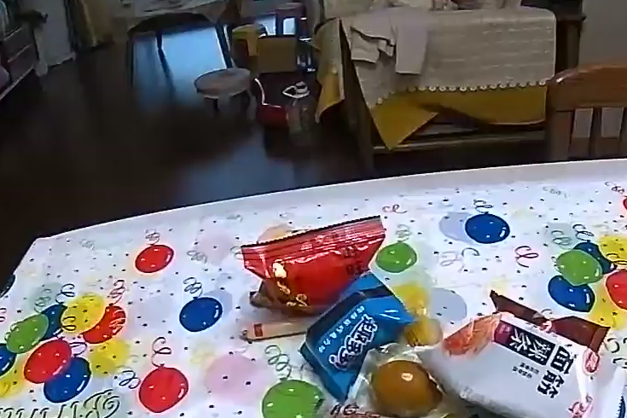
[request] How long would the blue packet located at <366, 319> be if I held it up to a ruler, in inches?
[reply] 3.1
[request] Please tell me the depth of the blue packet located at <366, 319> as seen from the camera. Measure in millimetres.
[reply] 433
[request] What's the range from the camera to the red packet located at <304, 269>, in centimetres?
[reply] 46.3
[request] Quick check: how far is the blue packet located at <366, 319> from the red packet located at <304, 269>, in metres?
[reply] 0.065
